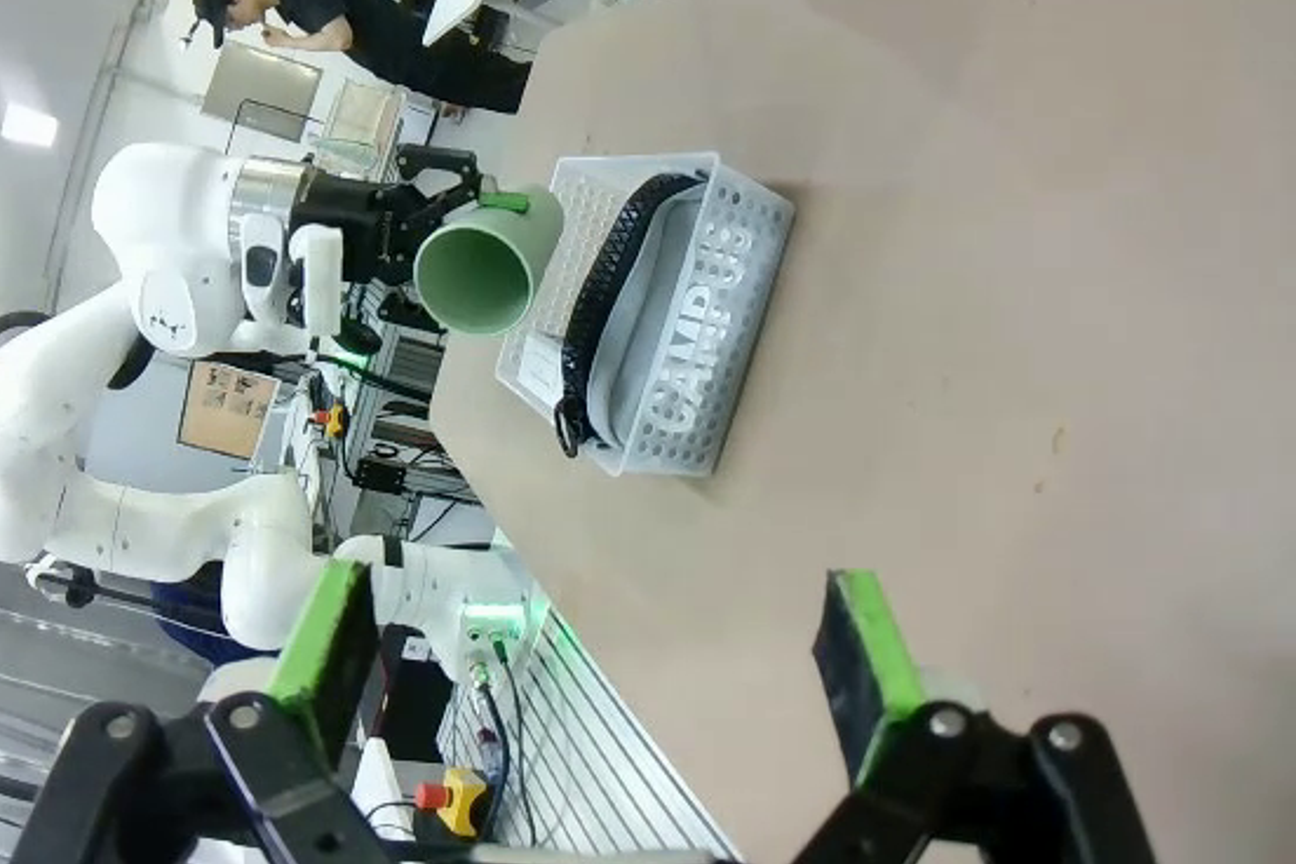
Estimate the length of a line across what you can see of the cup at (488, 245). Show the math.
True size ≈ 11.2 cm
Edges: (452, 329), (511, 194)
Size in the image = √((511 - 452)² + (329 - 194)²) = 147 px
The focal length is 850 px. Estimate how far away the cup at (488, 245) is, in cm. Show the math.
Distance = focal length × true size / size in the image = 850 × 11.2 / 147 = 64.8 cm
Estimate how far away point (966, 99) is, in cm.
41.7
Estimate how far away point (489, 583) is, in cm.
107.1
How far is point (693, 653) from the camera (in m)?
0.526
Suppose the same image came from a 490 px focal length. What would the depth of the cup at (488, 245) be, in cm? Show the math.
Distance = focal length × true size / size in the image = 490 × 11.2 / 147 = 37.3 cm
